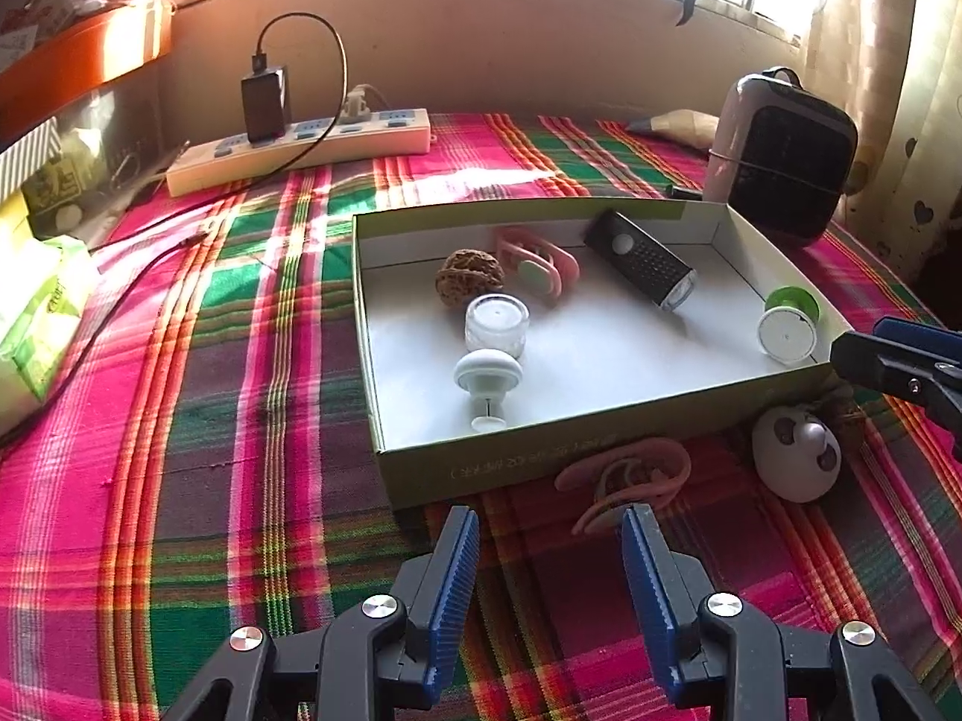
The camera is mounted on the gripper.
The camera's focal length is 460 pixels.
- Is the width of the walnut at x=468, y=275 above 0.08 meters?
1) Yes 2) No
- 2
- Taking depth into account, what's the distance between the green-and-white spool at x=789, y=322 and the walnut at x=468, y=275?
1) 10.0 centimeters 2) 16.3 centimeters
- 2
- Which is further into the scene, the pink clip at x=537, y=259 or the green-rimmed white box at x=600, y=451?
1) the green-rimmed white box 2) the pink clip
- 2
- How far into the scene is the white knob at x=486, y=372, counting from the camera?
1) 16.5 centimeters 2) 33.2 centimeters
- 1
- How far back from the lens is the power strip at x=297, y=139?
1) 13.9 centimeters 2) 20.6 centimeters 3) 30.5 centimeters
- 3
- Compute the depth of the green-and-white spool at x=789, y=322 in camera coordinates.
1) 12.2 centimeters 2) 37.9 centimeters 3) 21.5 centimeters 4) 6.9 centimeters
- 3
